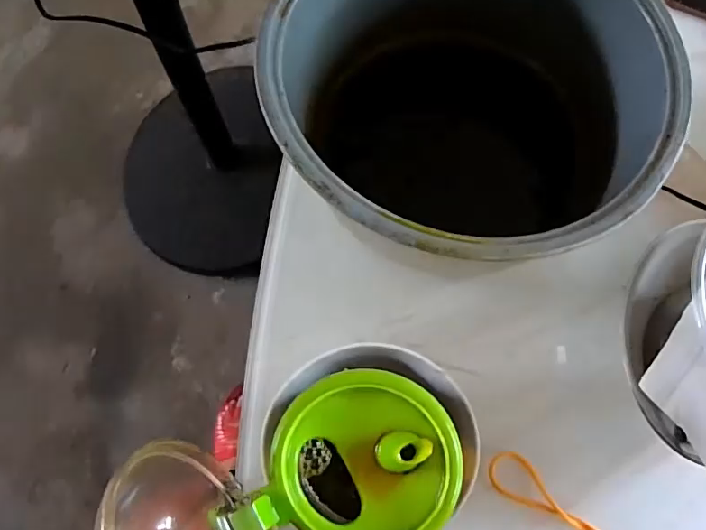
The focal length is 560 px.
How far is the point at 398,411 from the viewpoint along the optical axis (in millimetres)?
217

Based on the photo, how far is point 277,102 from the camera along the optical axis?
0.893 ft

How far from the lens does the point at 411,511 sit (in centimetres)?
21.0

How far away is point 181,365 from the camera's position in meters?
0.832

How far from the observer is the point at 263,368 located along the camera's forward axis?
383 mm

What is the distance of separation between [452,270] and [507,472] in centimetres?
14.9

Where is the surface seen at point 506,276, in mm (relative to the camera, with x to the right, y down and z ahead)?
(111, 8, 393)

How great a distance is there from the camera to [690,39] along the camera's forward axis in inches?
18.10

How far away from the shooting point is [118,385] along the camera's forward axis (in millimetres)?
826

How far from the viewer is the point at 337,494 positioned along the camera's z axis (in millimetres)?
259

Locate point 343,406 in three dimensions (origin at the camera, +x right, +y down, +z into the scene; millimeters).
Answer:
(-5, 57, 220)

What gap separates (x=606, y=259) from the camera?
1.307 feet

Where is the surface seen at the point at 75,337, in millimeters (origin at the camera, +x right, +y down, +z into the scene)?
(-480, 105, 862)
